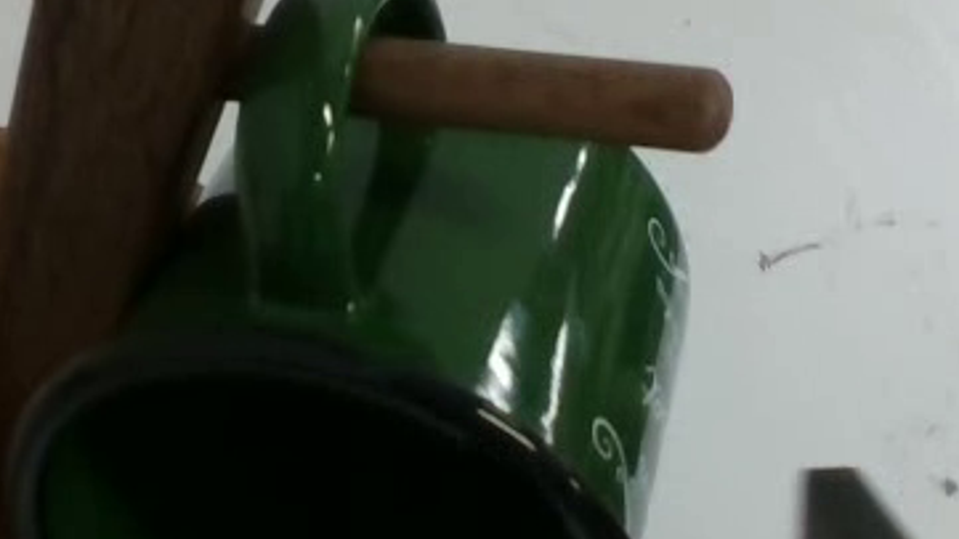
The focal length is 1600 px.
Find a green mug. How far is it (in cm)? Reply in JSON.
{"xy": [373, 402], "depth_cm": 20.1}
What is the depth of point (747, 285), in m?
0.403
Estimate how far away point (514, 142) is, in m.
0.231
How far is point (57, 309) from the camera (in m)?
0.254
